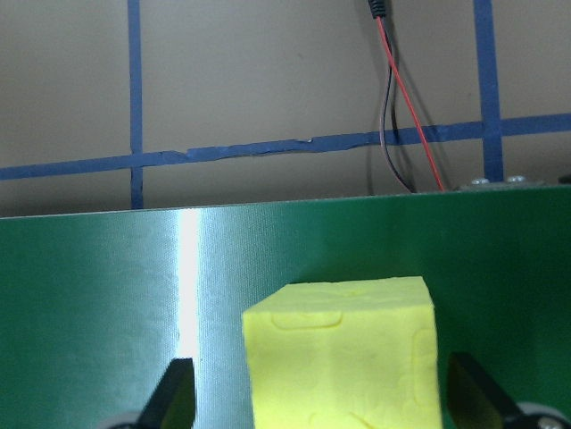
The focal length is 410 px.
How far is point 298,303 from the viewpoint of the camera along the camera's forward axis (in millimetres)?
153

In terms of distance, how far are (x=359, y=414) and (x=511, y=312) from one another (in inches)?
3.22

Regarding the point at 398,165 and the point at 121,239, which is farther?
the point at 398,165

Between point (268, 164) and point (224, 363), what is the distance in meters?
0.130

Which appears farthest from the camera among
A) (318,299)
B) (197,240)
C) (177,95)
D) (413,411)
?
(177,95)

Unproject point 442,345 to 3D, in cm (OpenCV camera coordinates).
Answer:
(6.5, 5.6, 17.6)

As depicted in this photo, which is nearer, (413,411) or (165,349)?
(413,411)

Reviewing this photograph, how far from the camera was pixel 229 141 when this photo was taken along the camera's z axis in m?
0.284

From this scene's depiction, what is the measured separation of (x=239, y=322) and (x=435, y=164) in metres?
0.146

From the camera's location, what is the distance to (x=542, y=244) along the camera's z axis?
0.168 m

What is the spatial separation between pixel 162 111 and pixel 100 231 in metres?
0.112

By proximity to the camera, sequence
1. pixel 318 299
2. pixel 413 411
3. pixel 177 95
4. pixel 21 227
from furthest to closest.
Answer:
pixel 177 95 > pixel 21 227 > pixel 318 299 > pixel 413 411

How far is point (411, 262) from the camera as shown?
0.597 ft

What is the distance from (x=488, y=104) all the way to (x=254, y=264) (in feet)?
0.538

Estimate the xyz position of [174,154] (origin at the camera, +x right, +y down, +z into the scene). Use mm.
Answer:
(-82, -43, 295)

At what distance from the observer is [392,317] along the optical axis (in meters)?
0.132

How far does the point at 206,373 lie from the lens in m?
0.205

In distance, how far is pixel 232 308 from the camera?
204mm

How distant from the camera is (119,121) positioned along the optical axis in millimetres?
308

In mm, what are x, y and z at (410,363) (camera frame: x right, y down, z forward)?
(39, 47, 131)

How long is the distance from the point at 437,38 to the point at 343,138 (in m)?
0.081

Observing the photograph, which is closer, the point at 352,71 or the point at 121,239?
the point at 121,239

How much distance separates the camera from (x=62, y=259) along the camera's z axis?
23.1 centimetres
